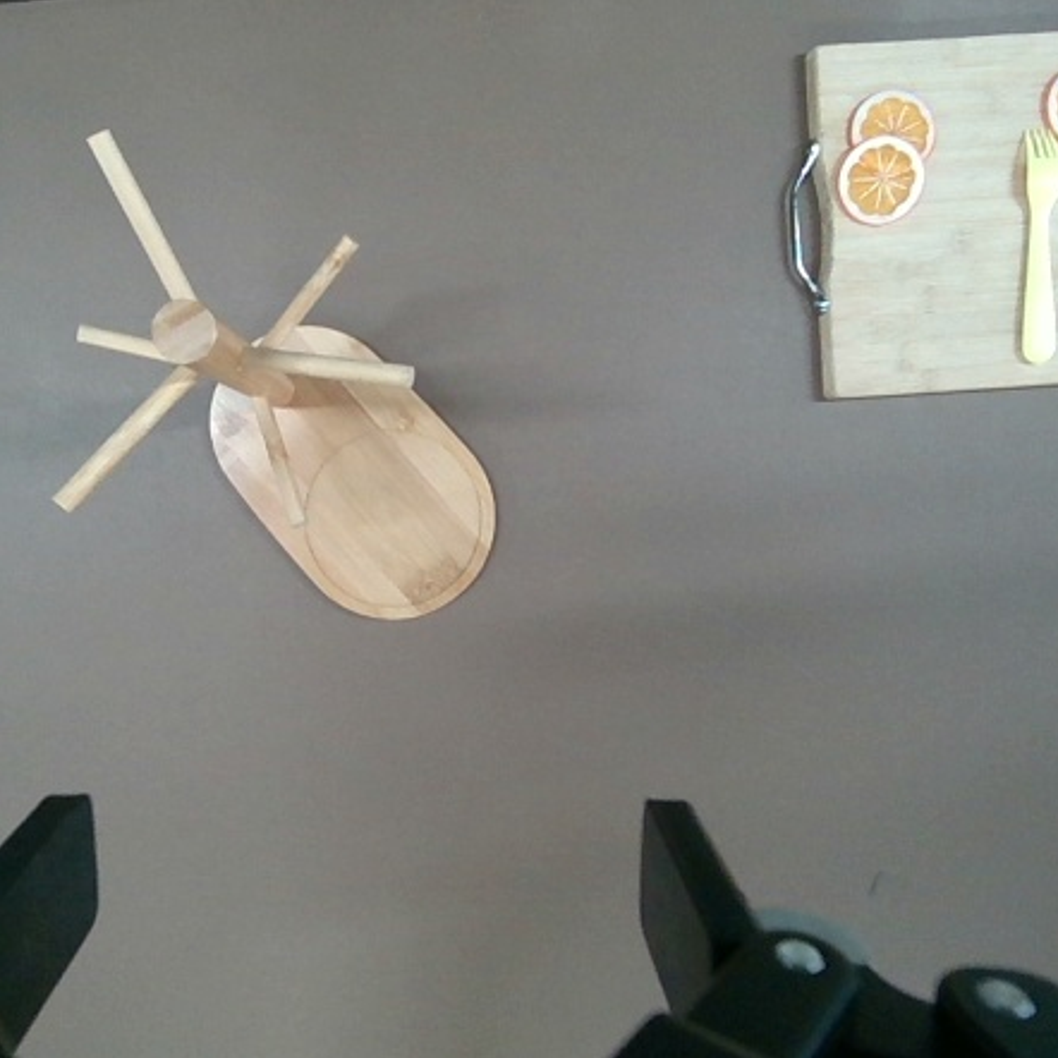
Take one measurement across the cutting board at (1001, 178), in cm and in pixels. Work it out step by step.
Physical size ≈ 24.0 cm
Endpoints: (994, 36), (1012, 387)
Size in the image = √((1012 - 994)² + (387 - 36)²) = 351 px
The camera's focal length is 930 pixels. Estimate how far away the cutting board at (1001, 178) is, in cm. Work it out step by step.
Distance from the camera = focal length · physical size / size in the image = 930 · 24.0 / 351 = 63.6 cm
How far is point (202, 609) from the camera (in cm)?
63.5
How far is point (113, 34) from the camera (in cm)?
61.7
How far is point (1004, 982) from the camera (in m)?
0.099
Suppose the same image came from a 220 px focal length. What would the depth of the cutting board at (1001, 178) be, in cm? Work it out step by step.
Distance from the camera = focal length · physical size / size in the image = 220 · 24.0 / 351 = 15.0 cm
